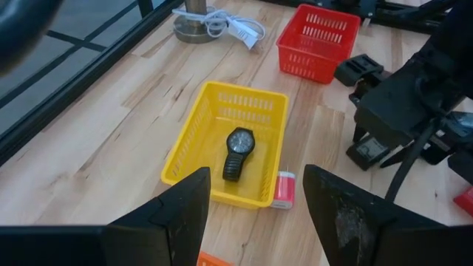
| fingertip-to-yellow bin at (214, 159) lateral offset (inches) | 1.6 to the left |
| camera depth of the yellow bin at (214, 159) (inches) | 12.4 |
